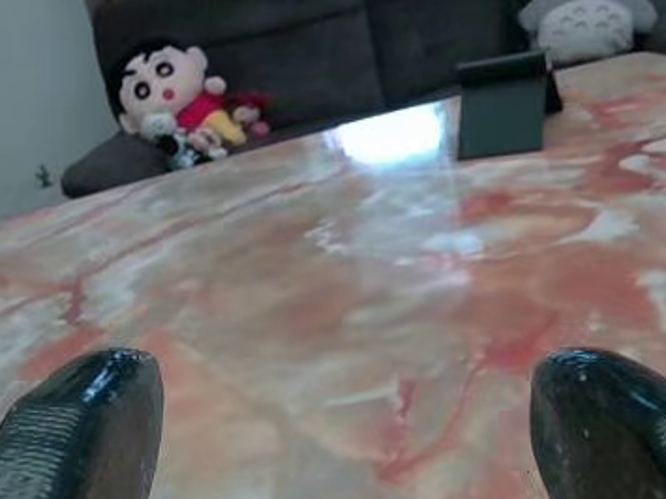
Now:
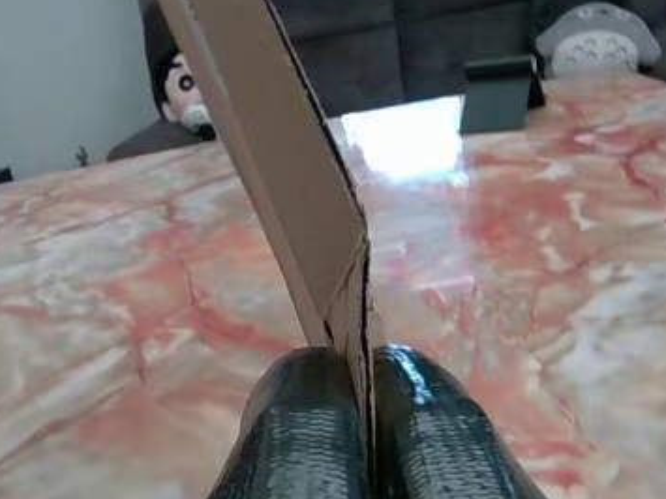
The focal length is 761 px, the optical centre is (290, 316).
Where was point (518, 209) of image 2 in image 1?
[570, 306]
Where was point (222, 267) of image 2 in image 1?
hidden
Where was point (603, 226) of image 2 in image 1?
out of view
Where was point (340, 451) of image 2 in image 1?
on the gripper
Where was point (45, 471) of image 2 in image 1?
out of view
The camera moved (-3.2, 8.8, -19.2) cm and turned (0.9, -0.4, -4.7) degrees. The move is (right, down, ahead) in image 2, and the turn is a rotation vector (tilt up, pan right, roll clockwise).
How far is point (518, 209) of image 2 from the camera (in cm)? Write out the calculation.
In image 1: (570, 306)
Lens distortion: small
With the camera's turn undone = (570, 306) rotated by (-0.9, 0.4, 4.7) degrees = (575, 341)
Shift in y = 341 - 209 = 132 px
Pixels from centre = 341 - 316 = 25 px
Depth = (focal length * move down - pixels from centre * move ahead) / shift = (761 * 8.8 - 25 * (-19.2)) / 132 = (6696.8 - (-480)) / 132 = 7176.8 / 132 = 54.4 cm
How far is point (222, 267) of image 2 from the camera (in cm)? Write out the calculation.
In image 1: hidden, so can't triangulate
Depth: about 55.1 cm
